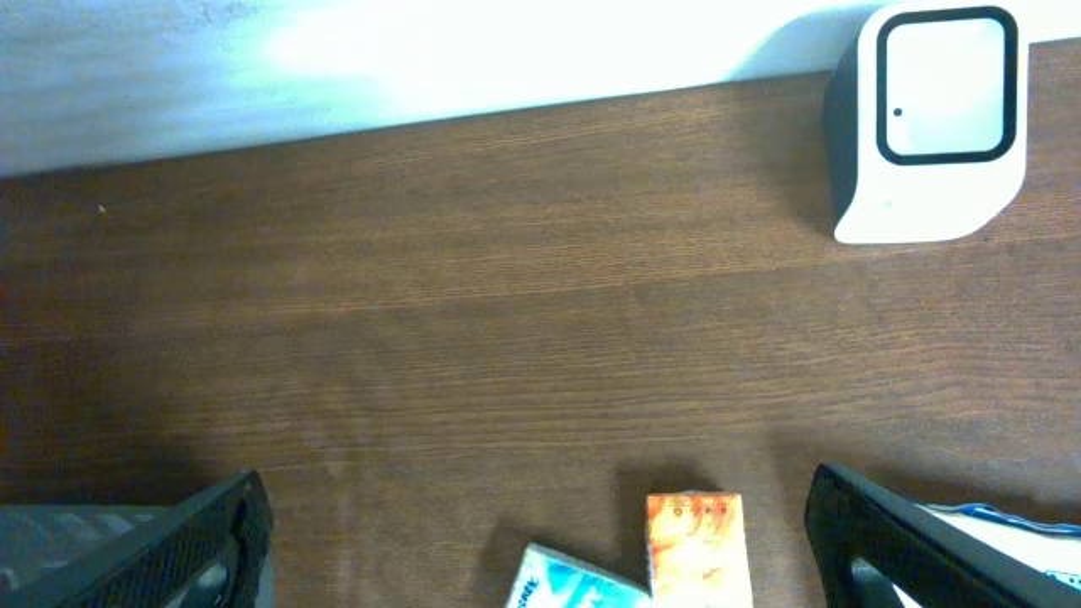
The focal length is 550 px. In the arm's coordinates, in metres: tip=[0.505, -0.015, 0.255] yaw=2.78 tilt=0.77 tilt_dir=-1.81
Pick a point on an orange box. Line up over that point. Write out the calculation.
Orange box: at (693, 544)
Going straight down, the gripper lands at: (587, 485)
Error right in the image ≈ 0.059 m
Error up in the image ≈ -0.031 m
Image right, in the arm's axes = (cos(yaw), sin(yaw)) = (cos(2.78), sin(2.78)) = (-0.935, 0.354)
Image up, in the arm's axes = (-sin(yaw), cos(yaw)) = (-0.354, -0.935)
Move = error right * image right + error up * image up = 0.059 * (-0.935, 0.354) + (-0.031) * (-0.354, -0.935) = (-0.044, 0.050) m
Target = tip + move = (0.505, -0.015) + (-0.044, 0.050) = (0.461, 0.035) m
Distance to move = sqrt((-0.044)^2 + 0.050^2) = 0.067 m
Lined up to begin with (within 0.02 m)? 0.067 >= 0.02, so no
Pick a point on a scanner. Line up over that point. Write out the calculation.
Scanner: at (928, 125)
Going straight down, the gripper lands at: (587, 485)
Error right in the image ≈ 0.200 m
Error up in the image ≈ 0.198 m
Image right, in the arm's axes = (cos(yaw), sin(yaw)) = (cos(2.78), sin(2.78)) = (-0.935, 0.354)
Image up, in the arm's axes = (-sin(yaw), cos(yaw)) = (-0.354, -0.935)
Move = error right * image right + error up * image up = 0.200 * (-0.935, 0.354) + 0.198 * (-0.354, -0.935) = (-0.257, -0.114) m
Target = tip + move = (0.505, -0.015) + (-0.257, -0.114) = (0.248, -0.129) m
Distance to move = sqrt((-0.257)^2 + (-0.114)^2) = 0.281 m
Lined up to begin with (within 0.02 m)? 0.281 >= 0.02, so no
